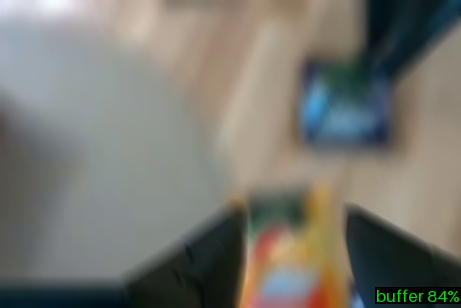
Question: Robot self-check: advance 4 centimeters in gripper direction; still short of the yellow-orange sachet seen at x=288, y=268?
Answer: yes

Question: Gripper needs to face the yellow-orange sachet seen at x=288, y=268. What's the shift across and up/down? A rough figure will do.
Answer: Needs 0 centimeters to the left and 6 centimeters down to point at the yellow-orange sachet seen at x=288, y=268.

